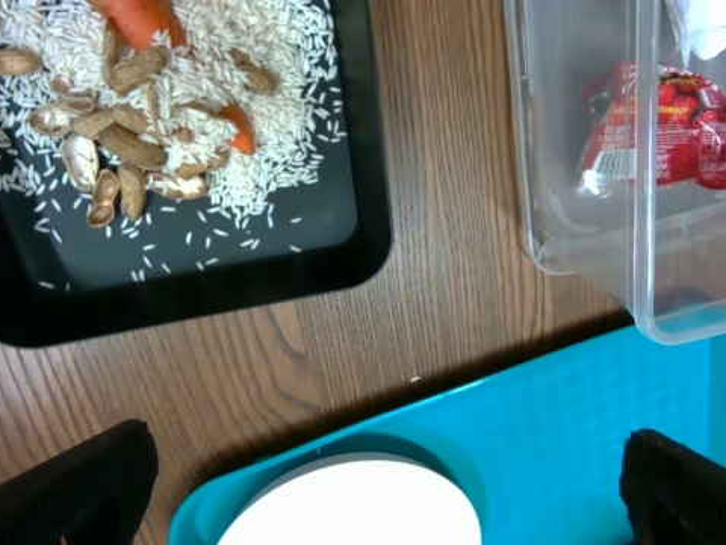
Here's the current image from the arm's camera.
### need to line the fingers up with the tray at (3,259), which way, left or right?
left

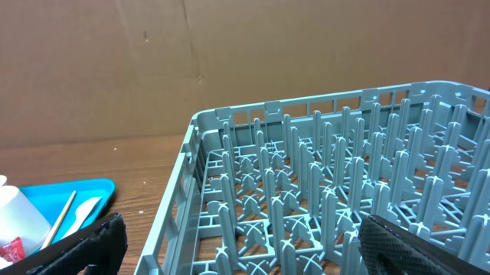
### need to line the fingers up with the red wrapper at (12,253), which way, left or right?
left

